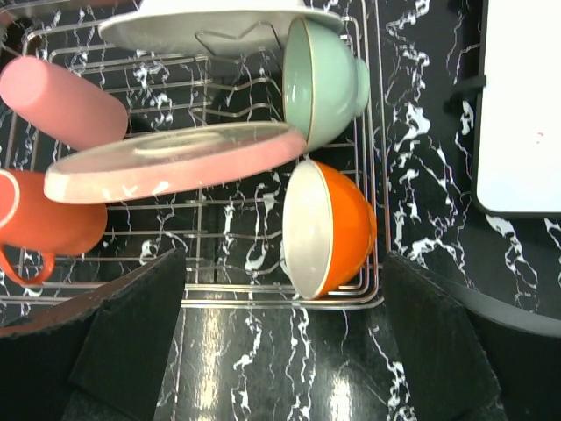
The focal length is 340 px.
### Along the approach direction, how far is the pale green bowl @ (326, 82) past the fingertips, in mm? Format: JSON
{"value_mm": 175}

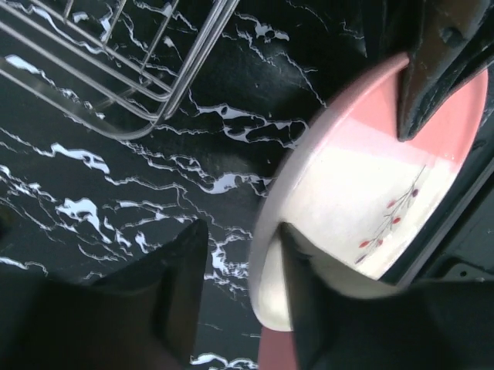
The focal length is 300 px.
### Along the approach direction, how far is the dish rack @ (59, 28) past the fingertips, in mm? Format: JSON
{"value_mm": 157}

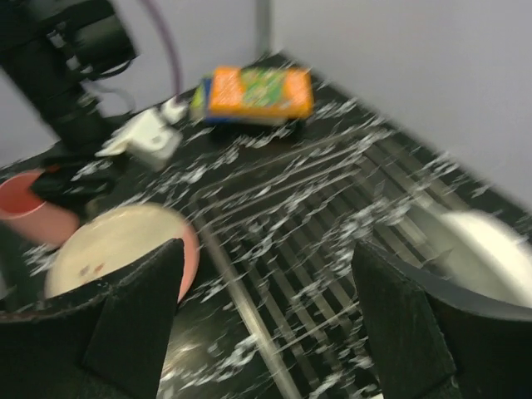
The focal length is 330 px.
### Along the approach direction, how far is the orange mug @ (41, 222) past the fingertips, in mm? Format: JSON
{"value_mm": 186}

